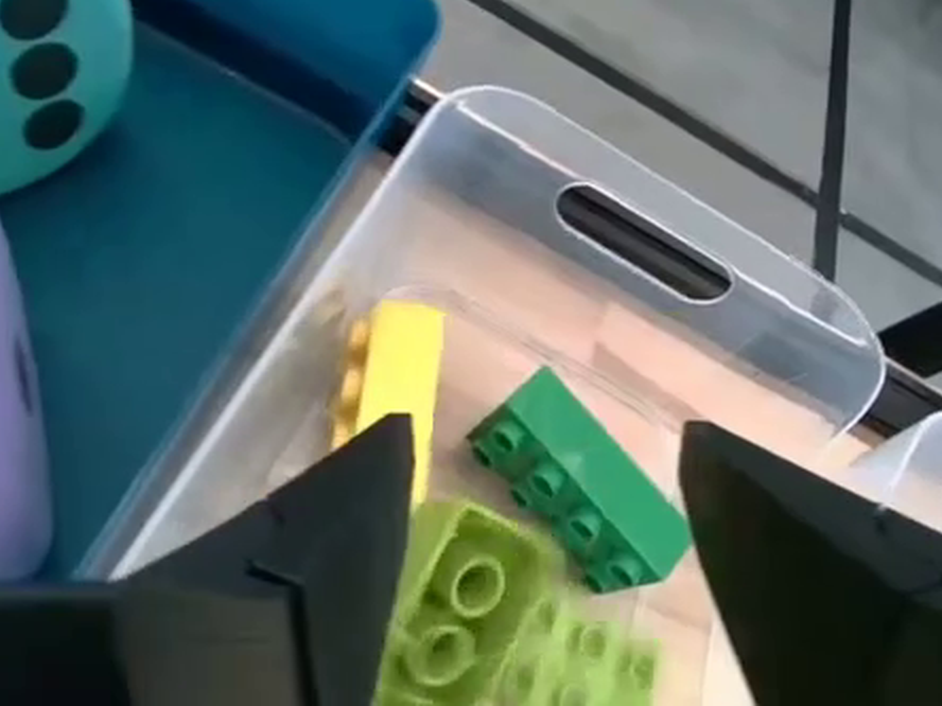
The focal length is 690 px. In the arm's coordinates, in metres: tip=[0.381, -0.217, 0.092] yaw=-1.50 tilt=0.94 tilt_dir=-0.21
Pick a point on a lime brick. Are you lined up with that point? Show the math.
Lime brick: pixel (484, 592)
Where the gripper would land if lowered straight down: (435, 537)
Gap right in the picture ≈ 0.013 m
Gap up in the picture ≈ -0.011 m
Picture right, in the arm's axes = (cos(yaw), sin(yaw)) = (cos(-1.50), sin(-1.50)) = (0.071, -0.997)
Picture up, in the arm's axes = (-sin(yaw), cos(yaw)) = (0.997, 0.071)
Move = gap right × picture right + gap up × picture up = 0.013 × (0.071, -0.997) + (-0.011) × (0.997, 0.071) = (-0.010, -0.014) m
Target = tip + move = (0.381, -0.217) + (-0.010, -0.014) = (0.371, -0.231) m
Length of the move = √((-0.010)² + (-0.014)²) = 0.017 m
Lined up (within 0.02 m)? 0.017 < 0.02, so yes
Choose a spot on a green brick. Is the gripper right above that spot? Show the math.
Green brick: pixel (580, 471)
Where the gripper would land if lowered straight down: (435, 537)
Gap right in the picture ≈ 0.043 m
Gap up in the picture ≈ 0.022 m
Picture right, in the arm's axes = (cos(yaw), sin(yaw)) = (cos(-1.50), sin(-1.50)) = (0.071, -0.997)
Picture up, in the arm's axes = (-sin(yaw), cos(yaw)) = (0.997, 0.071)
Move = gap right × picture right + gap up × picture up = 0.043 × (0.071, -0.997) + 0.022 × (0.997, 0.071) = (0.025, -0.041) m
Target = tip + move = (0.381, -0.217) + (0.025, -0.041) = (0.406, -0.258) m
Length of the move = √(0.025² + (-0.041)²) = 0.048 m
Lined up (within 0.02 m)? 0.048 ≥ 0.02, so no
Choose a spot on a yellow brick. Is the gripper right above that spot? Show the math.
Yellow brick: pixel (382, 357)
Where the gripper would land if lowered straight down: (435, 537)
Gap right in the picture ≈ -0.015 m
Gap up in the picture ≈ 0.045 m
Picture right, in the arm's axes = (cos(yaw), sin(yaw)) = (cos(-1.50), sin(-1.50)) = (0.071, -0.997)
Picture up, in the arm's axes = (-sin(yaw), cos(yaw)) = (0.997, 0.071)
Move = gap right × picture right + gap up × picture up = -0.015 × (0.071, -0.997) + 0.045 × (0.997, 0.071) = (0.044, 0.018) m
Target = tip + move = (0.381, -0.217) + (0.044, 0.018) = (0.425, -0.199) m
Length of the move = √(0.044² + 0.018²) = 0.048 m
Lined up (within 0.02 m)? 0.048 ≥ 0.02, so no
